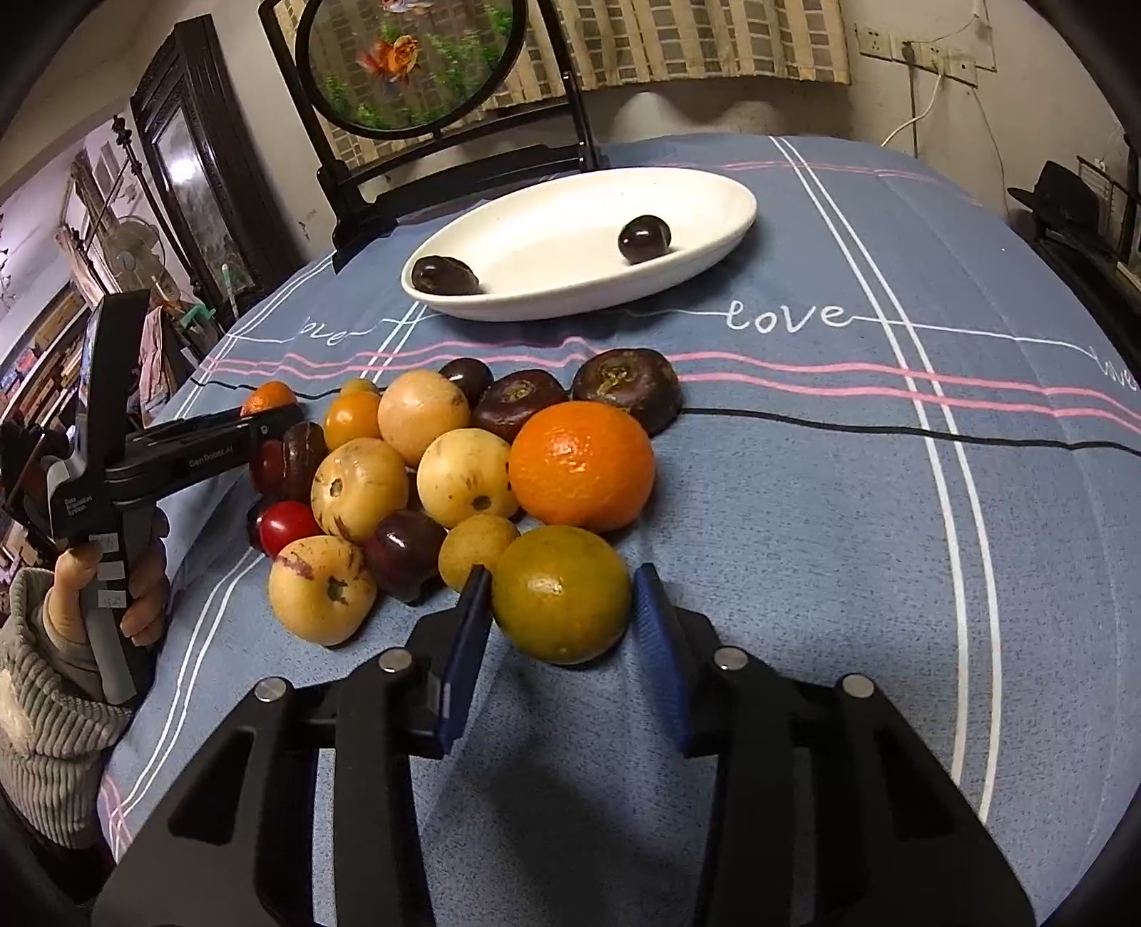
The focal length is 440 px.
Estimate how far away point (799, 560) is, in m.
0.12
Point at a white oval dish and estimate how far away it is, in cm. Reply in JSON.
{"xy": [541, 213], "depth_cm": 35.2}
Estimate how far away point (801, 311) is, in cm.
18.7
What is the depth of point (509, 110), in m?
0.77
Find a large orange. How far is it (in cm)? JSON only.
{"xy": [582, 468], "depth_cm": 12.1}
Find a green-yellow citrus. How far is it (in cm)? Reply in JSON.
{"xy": [560, 592], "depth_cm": 10.1}
